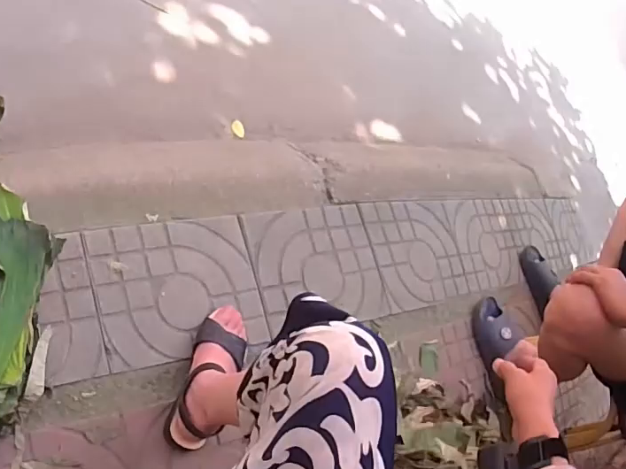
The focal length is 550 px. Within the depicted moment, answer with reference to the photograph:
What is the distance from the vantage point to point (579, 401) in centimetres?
150.0

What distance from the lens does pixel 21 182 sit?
2.637 feet

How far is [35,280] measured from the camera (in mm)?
662

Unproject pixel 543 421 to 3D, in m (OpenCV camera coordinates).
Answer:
(0.252, 0.178, 0.511)

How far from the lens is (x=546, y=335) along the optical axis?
904 mm

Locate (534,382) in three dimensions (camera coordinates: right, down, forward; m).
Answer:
(0.260, 0.152, 0.566)

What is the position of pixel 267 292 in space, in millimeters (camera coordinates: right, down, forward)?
(-83, 105, 987)

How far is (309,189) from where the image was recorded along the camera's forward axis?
1133 mm

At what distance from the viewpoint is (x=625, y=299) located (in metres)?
0.813

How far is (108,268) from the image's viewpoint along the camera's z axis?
817 mm

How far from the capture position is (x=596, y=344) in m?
0.836

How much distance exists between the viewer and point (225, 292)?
0.928 metres
